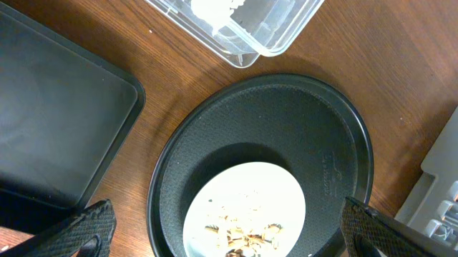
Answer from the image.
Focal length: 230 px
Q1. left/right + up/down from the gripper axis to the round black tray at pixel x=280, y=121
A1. right: 0.075 meters, then down: 0.066 meters

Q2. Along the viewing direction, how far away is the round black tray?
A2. 0.338 meters

